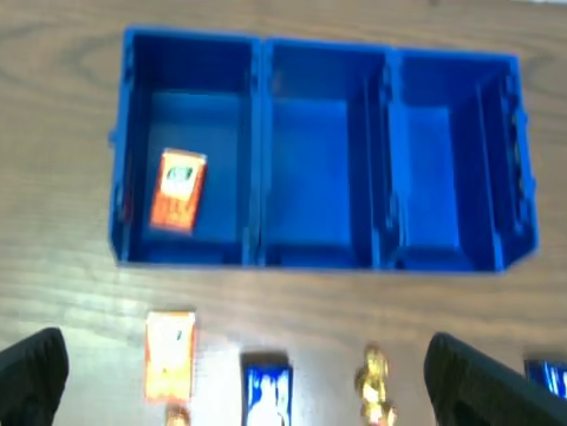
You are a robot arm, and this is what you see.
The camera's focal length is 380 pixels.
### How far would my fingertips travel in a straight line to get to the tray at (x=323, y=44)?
The gap is 24.8 cm.

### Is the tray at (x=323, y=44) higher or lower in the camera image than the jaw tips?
The tray at (x=323, y=44) is higher in the camera image.

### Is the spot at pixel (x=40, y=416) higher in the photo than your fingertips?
No.

